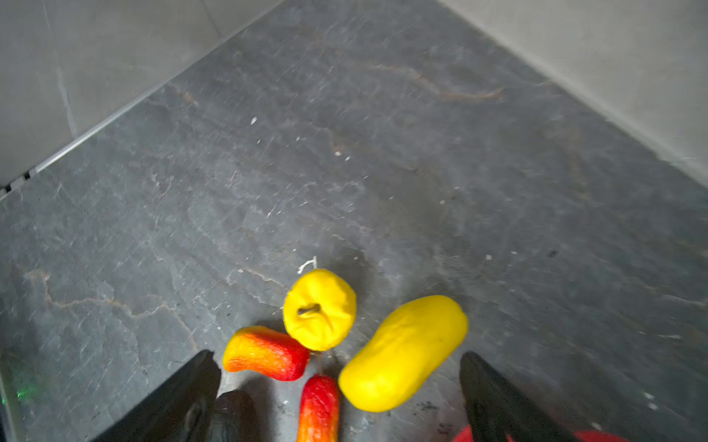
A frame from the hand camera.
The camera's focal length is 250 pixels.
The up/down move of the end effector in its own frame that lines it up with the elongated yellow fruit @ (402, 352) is 9.8 centimeters down.
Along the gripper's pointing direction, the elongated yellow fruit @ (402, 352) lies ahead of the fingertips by 7.5 centimeters.
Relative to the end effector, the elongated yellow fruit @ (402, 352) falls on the right.
